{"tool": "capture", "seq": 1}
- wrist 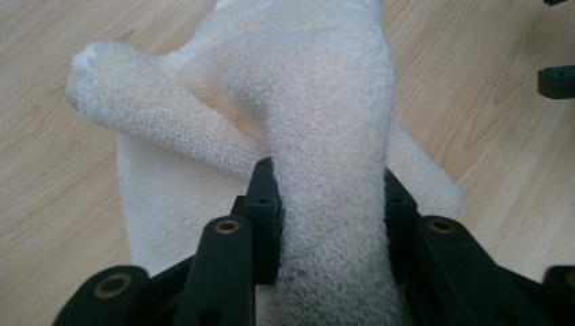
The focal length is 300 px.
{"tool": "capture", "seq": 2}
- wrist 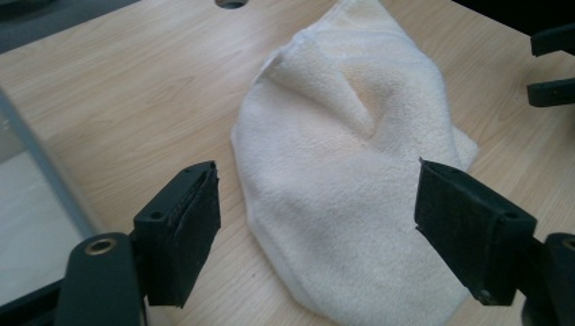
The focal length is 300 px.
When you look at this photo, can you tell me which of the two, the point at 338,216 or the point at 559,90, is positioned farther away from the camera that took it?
The point at 559,90.
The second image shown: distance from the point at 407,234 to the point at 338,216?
About 4.9cm, straight-line.
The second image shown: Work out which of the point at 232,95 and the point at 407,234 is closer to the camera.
Going with the point at 407,234.
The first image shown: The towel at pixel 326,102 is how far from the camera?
Its depth is about 9.2cm.
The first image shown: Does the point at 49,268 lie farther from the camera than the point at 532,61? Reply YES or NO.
NO
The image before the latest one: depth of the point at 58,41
The camera is 24.5cm from the point at 58,41.
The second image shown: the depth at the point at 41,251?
The depth is 22.9cm.
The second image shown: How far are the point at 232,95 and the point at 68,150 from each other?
I'd say 16.8cm.
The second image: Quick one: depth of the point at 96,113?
Maybe 30.6cm.
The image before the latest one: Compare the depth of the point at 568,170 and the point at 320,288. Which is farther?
The farther one is the point at 568,170.
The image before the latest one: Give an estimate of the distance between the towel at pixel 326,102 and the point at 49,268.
It comes to 21.4cm.
